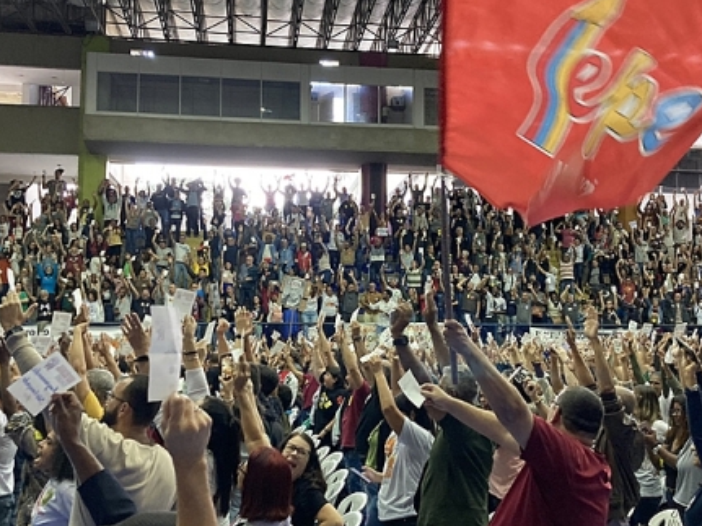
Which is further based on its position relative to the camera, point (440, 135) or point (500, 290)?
point (500, 290)

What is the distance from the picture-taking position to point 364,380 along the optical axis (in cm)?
691

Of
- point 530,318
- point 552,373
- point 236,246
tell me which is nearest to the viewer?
point 552,373

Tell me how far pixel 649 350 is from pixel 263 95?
1831 centimetres

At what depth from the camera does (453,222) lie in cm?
2301

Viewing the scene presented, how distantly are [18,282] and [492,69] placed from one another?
16512 millimetres

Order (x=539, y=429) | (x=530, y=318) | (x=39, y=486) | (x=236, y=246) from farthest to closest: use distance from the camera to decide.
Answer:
1. (x=236, y=246)
2. (x=530, y=318)
3. (x=39, y=486)
4. (x=539, y=429)

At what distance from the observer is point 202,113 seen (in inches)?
1042

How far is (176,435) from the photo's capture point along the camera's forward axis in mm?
1848

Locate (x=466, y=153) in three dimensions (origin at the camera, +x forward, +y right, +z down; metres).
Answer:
(3.50, 0.46, -0.43)

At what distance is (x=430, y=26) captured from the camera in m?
25.5

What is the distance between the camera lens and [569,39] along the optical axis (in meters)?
3.45

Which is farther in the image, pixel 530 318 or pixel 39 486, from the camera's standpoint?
pixel 530 318

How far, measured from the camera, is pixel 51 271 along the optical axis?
18.5 m

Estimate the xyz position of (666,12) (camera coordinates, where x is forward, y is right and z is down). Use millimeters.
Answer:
(3457, 1245, -989)

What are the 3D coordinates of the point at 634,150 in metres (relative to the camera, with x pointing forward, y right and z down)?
(3.49, 1.13, -0.45)

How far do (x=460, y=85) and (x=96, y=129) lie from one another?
77.9 ft

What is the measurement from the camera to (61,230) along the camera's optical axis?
21.0 m

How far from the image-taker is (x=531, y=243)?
2216cm

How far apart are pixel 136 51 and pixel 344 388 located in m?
20.3

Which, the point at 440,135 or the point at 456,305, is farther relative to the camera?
the point at 456,305

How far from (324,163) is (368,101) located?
2.76m

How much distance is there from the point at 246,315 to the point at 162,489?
384 cm
